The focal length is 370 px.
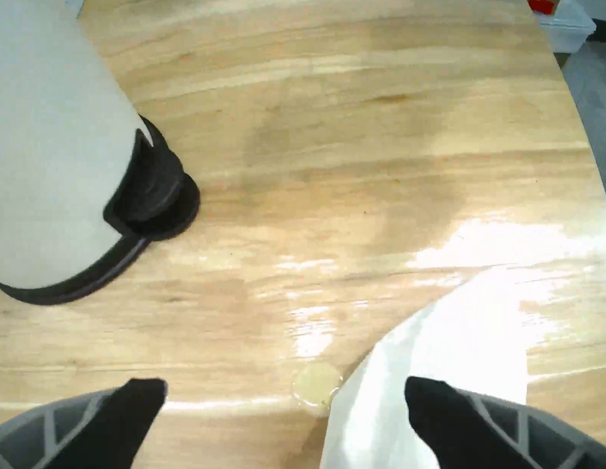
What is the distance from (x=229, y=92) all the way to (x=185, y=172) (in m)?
0.087

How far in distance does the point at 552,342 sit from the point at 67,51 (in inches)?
12.78

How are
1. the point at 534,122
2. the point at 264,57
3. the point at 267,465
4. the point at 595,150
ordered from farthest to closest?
1. the point at 595,150
2. the point at 264,57
3. the point at 534,122
4. the point at 267,465

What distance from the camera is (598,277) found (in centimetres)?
23.2

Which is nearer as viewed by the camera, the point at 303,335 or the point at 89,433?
the point at 89,433

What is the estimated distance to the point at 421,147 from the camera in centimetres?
28.5

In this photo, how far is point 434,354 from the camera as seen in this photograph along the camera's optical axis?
0.658 ft

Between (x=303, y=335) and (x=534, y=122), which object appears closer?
(x=303, y=335)

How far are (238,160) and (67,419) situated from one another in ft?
0.799

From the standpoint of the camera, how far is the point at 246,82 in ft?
1.081

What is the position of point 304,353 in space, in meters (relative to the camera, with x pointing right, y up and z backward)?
(0.002, -0.074, -0.225)

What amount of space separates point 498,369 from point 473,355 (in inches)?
0.67

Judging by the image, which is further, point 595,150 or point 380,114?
point 595,150

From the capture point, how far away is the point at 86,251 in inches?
9.13

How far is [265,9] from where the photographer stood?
1.227 feet

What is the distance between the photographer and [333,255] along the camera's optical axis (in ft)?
0.828

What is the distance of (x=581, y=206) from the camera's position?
255 mm

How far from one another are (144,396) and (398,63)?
1.074 feet

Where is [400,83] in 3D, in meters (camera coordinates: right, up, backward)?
(0.081, 0.127, -0.315)

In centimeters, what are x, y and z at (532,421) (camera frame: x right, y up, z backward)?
(5.0, -3.9, -7.1)

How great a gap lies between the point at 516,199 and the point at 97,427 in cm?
28.1

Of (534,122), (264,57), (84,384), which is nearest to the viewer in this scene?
(84,384)

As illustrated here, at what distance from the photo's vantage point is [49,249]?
212 mm
